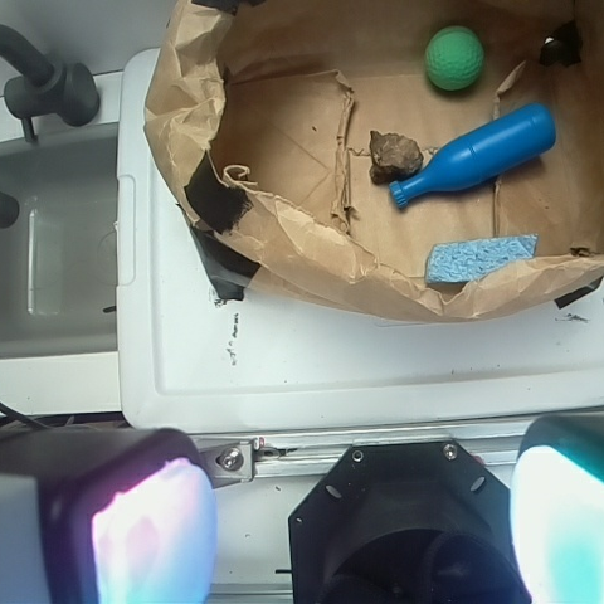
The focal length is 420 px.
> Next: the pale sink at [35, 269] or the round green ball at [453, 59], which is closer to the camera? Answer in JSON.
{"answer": "round green ball"}
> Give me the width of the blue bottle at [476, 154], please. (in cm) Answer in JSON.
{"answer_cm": 3.2}
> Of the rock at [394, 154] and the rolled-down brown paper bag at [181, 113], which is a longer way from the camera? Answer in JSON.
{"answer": "rock"}
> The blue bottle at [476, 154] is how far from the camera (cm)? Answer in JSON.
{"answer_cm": 26.2}
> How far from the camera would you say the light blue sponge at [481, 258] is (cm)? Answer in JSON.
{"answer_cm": 26.0}
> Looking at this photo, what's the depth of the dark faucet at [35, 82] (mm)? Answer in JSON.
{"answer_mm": 285}
